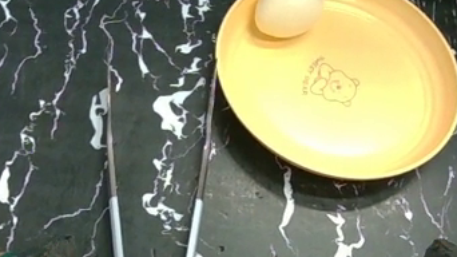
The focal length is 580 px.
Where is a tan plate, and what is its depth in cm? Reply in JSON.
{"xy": [345, 91], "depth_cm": 46.9}
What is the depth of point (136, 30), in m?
0.467
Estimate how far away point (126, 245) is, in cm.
39.0
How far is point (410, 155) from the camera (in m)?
0.438
